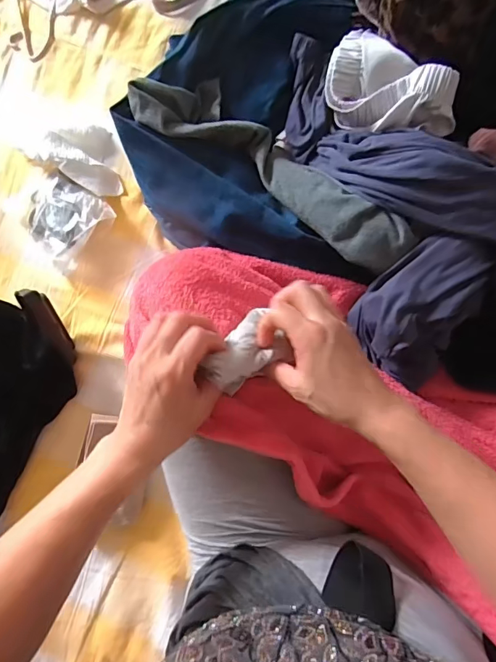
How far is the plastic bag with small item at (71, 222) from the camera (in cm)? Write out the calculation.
Opposite edges: (107, 202), (54, 265)
Physical size ~ 10.7 cm
Apparent size = sqrt((107 - 54)**2 + (265 - 202)**2) = 82 px
Focal length ~ 450 px
Depth = focal length * physical size / apparent size = 450 * 10.7 / 82 = 58.7 cm
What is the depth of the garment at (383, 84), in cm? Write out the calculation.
Opposite edges: (324, 84), (458, 83)
Physical size ~ 13.9 cm
Apparent size = sqrt((458 - 324)**2 + (84 - 83)**2) = 134 px
Depth = focal length * physical size / apparent size = 450 * 13.9 / 134 = 46.7 cm
